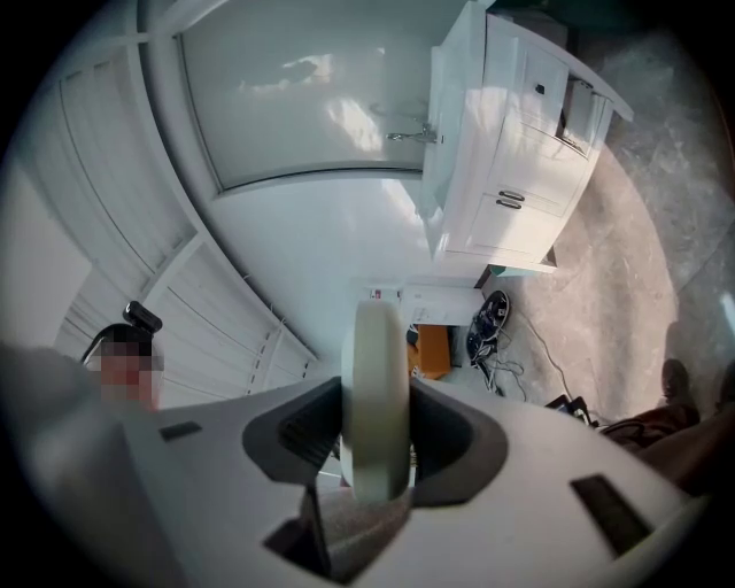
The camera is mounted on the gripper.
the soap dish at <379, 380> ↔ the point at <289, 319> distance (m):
3.08
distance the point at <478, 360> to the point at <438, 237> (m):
1.41
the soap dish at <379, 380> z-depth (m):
0.09
